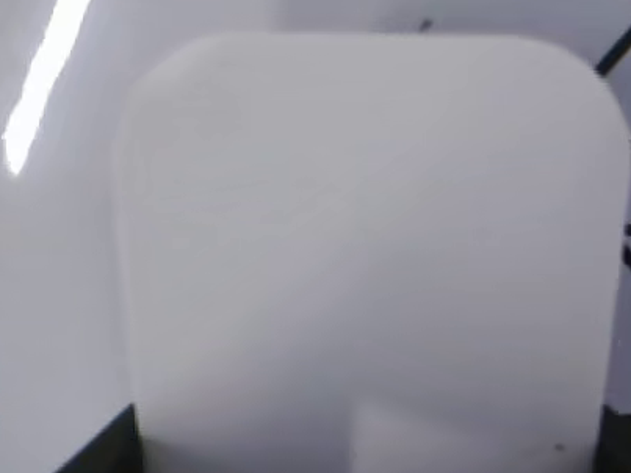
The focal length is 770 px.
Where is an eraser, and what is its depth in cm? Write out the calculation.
Position in the image: (368, 252)
Edge pixels: (130, 361), (608, 361)
Apparent span = 608 - 130 = 478 px
Real span ≈ 6.1 cm
Depth = focal length * real span / apparent span = 770 * 6.1 / 478 = 9.8 cm
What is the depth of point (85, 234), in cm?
16.0
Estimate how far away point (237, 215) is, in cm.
9.3
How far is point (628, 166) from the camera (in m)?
0.09
